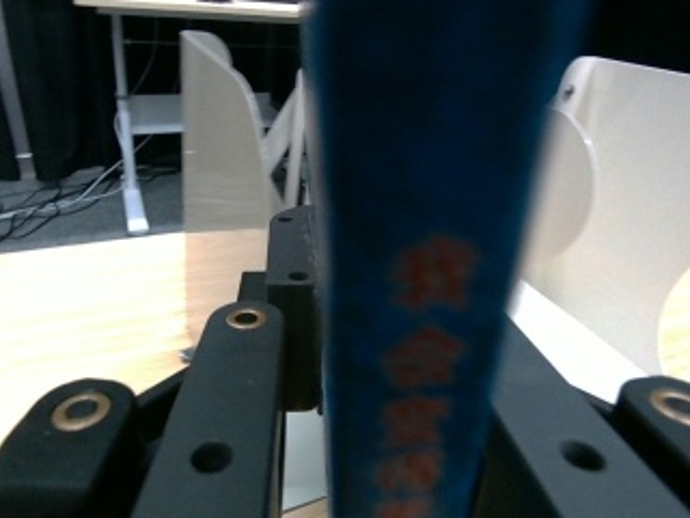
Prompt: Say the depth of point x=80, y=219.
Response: 152.3 centimeters

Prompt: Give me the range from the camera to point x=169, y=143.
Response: 196.5 centimeters

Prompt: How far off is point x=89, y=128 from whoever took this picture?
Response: 173.6 centimeters

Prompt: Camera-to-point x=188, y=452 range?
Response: 5.0 centimeters

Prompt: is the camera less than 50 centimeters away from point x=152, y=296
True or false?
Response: true

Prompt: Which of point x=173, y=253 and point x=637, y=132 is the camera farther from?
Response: point x=173, y=253

